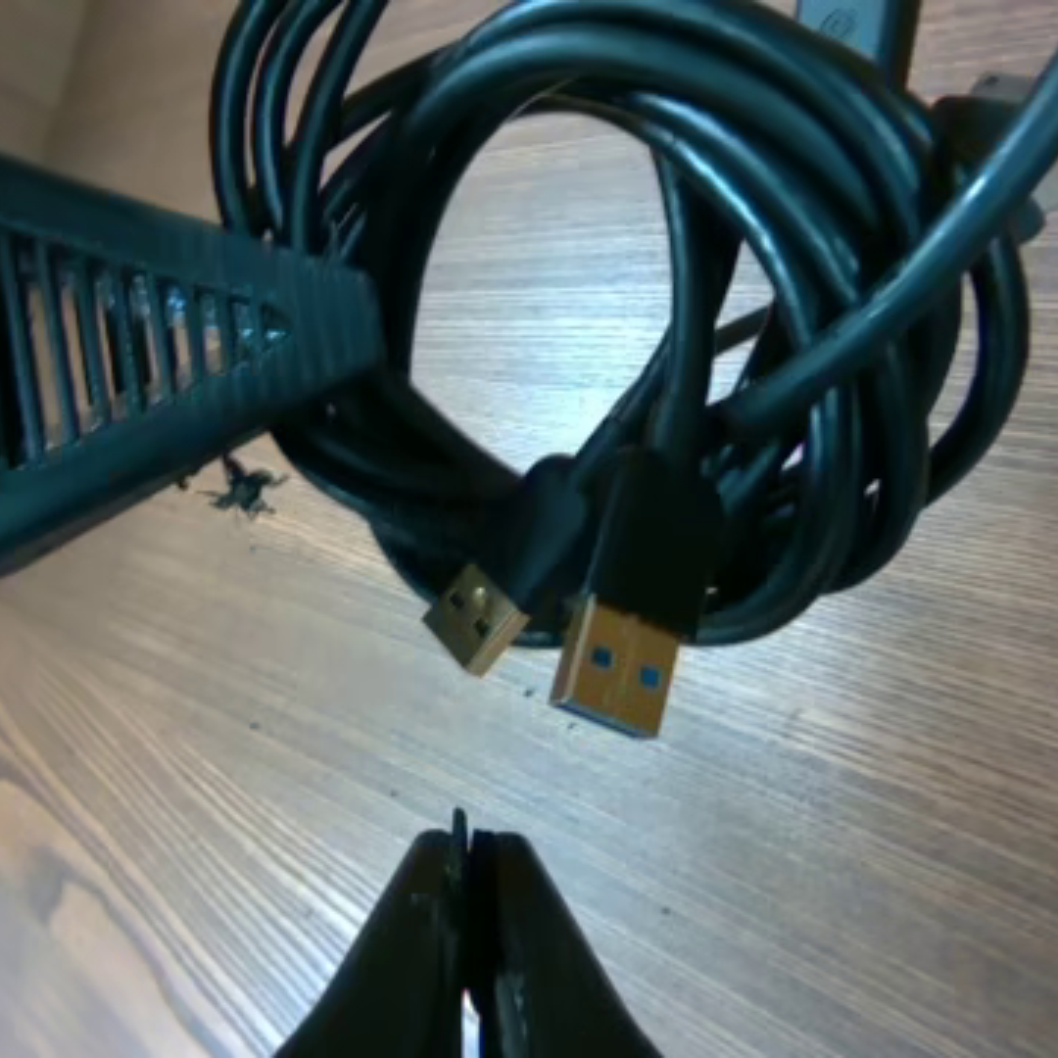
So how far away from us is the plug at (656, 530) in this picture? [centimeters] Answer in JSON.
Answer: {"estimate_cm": 12.2}
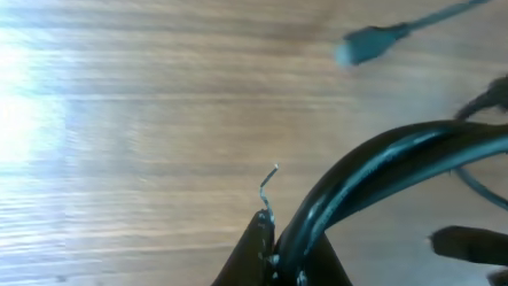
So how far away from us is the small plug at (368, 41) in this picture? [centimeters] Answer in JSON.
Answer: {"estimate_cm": 29.7}
